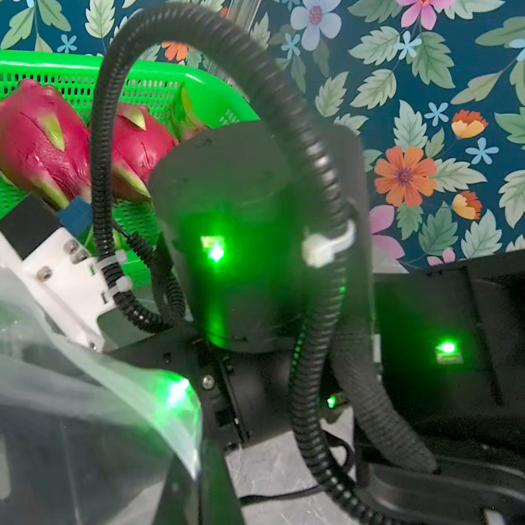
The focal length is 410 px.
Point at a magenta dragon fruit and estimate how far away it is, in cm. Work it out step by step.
Position in the image: (141, 144)
Edges: (140, 199), (147, 110)
Size in pixels = sqrt((147 - 140)^2 + (199 - 110)^2) = 89 px
Physical size ≈ 8.7 cm
Depth = focal length * physical size / size in pixels = 410 * 8.7 / 89 = 40.1 cm
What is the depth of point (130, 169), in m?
0.399
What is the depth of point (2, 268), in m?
0.185
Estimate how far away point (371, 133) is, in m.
0.625
